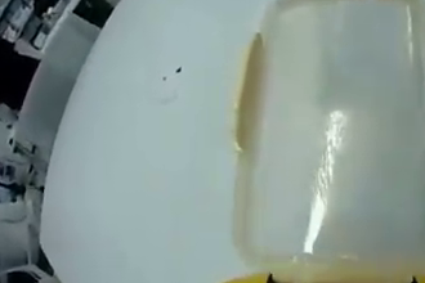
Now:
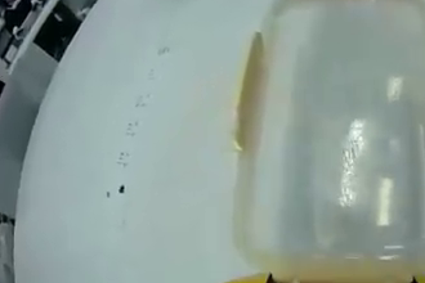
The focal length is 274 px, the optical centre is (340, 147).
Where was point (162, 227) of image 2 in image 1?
[212, 83]
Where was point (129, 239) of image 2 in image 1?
[178, 103]
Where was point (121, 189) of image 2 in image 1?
[177, 71]
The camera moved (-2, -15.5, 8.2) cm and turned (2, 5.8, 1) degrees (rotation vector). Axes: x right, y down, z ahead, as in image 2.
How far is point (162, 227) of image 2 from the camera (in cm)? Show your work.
In image 1: (212, 83)
Lens distortion: too large to triangulate
Depth by eye ≈ 23.5 cm
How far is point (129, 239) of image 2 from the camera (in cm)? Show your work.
In image 1: (178, 103)
Lens distortion: too large to triangulate
Depth by eye ≈ 23.5 cm
